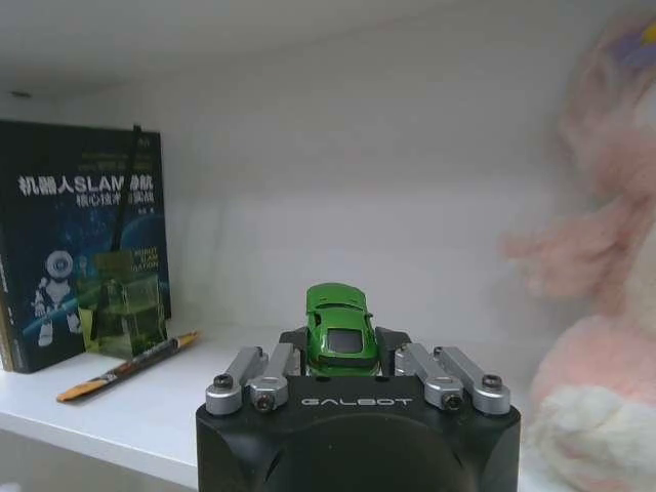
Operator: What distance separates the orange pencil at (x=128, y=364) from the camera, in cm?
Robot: about 39.3 centimeters
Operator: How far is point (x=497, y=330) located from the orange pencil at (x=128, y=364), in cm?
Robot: about 36.4 centimeters
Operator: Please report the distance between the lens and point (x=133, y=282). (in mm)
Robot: about 419 millimeters
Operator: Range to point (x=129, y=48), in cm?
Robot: about 40.2 centimeters
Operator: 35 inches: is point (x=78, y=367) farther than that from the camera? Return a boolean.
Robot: false
